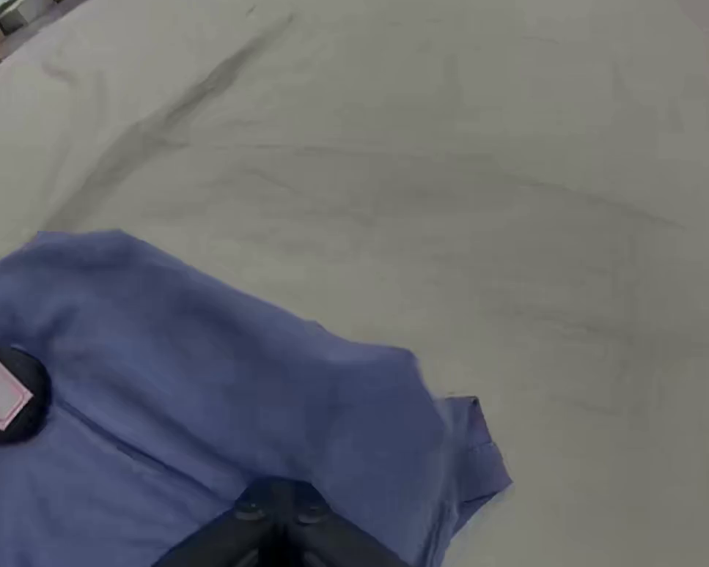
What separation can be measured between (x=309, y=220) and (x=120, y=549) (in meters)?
0.18

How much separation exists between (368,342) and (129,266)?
4.94 inches

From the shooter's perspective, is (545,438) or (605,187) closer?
(545,438)

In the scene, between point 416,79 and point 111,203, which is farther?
point 416,79

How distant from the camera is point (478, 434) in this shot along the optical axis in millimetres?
148

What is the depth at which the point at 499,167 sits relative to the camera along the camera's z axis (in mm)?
236

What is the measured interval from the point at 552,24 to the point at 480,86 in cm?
19.3

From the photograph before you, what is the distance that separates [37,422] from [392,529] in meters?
0.18

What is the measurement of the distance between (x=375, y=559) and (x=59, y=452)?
0.471ft

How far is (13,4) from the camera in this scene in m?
4.20

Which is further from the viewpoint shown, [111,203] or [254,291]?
[111,203]

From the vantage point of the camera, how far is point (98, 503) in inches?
4.50

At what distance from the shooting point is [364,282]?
0.20 meters

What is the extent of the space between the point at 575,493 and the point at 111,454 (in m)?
0.17

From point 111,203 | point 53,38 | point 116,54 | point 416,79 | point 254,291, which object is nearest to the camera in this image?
point 254,291

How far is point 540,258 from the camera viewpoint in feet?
0.65

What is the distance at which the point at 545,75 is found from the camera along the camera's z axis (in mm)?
301

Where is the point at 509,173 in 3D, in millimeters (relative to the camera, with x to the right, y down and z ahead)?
(92, -65, 233)

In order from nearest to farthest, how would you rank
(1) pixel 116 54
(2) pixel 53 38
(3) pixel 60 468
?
(3) pixel 60 468, (1) pixel 116 54, (2) pixel 53 38

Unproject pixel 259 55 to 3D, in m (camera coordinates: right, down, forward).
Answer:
(-0.084, -0.224, 0.362)

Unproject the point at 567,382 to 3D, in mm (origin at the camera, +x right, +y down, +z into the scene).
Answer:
(90, 39, 159)

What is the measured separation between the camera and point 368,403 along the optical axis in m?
0.15

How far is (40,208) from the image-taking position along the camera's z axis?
10.47 inches
